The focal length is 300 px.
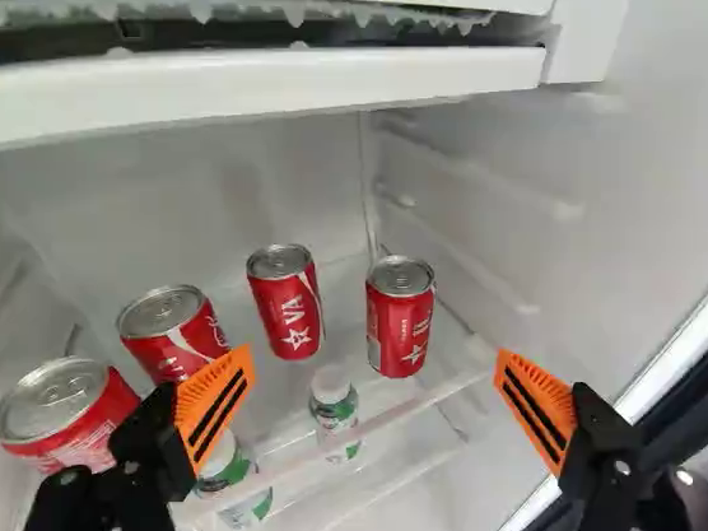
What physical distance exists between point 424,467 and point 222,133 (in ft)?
1.528

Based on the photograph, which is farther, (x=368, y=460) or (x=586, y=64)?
(x=368, y=460)

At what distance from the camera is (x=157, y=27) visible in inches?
3.51

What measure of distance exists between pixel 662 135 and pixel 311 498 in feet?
1.442

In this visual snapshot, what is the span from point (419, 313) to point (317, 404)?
0.160m

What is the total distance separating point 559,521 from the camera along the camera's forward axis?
0.272 m

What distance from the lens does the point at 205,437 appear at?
128 mm

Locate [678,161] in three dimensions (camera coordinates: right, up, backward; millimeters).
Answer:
(154, 50, -132)

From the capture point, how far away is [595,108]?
160 millimetres

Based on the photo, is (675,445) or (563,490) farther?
(675,445)

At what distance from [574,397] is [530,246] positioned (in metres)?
0.134

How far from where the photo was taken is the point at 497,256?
10.04 inches

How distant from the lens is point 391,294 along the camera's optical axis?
222mm

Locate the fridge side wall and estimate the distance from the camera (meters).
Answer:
(571,209), 0.186 meters

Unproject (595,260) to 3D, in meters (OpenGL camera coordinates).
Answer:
(0.153, 0.003, -0.180)

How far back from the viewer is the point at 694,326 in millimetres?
146

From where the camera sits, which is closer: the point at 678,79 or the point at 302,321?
the point at 678,79

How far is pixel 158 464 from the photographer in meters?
0.105
